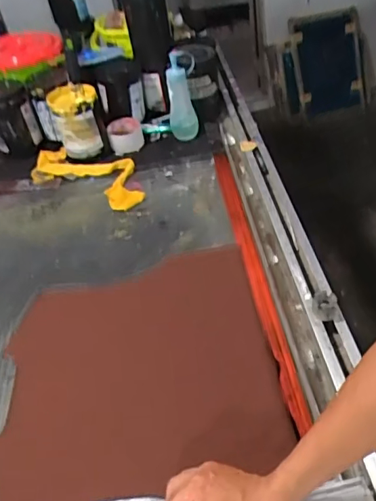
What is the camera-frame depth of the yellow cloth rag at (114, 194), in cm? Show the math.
Edge pixels: (31, 175), (144, 192)
Real size across the line of sight ≈ 25.8 cm
Apparent size = √((144 − 31)² + (192 − 175)²) = 114 px
Focal length ≈ 500 px
Distance = focal length × real size ÷ apparent size = 500 × 25.8 ÷ 114 = 113.2 cm
